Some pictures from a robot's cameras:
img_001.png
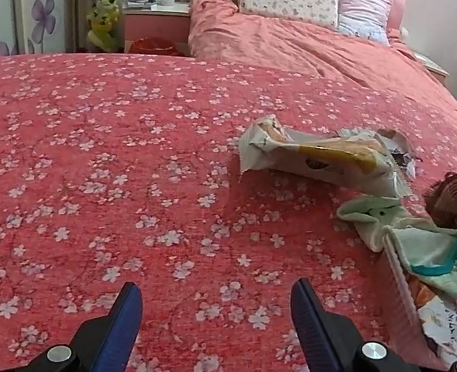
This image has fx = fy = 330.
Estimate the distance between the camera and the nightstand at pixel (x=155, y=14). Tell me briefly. Roughly 1782mm from the viewpoint.
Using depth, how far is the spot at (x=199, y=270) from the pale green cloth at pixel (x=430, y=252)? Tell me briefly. About 143mm.
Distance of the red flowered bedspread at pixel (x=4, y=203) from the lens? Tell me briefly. Maybe 189mm.
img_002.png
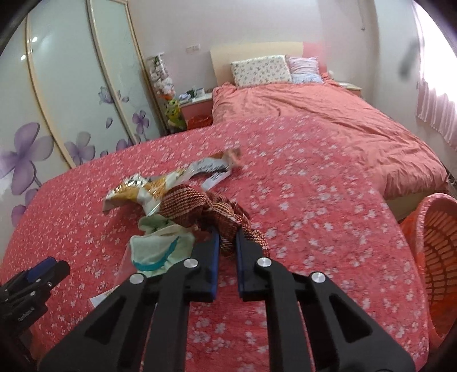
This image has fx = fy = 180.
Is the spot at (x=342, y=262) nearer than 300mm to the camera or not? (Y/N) Y.
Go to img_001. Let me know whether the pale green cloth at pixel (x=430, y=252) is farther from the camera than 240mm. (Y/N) N.
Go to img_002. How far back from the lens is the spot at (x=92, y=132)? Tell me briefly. The depth is 1038mm.
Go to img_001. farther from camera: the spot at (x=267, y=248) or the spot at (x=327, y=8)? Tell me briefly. The spot at (x=327, y=8) is the farther one.
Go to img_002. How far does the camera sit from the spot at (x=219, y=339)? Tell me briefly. Maybe 105mm.
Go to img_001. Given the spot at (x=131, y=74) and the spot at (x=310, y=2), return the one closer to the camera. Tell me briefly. The spot at (x=131, y=74), I think.
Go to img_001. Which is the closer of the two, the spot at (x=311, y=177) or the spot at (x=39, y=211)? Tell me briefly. the spot at (x=39, y=211)
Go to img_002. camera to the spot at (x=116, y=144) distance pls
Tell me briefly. Roughly 1344mm.
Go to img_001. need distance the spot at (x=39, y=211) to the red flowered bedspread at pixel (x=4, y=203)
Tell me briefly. They're about 30mm apart.
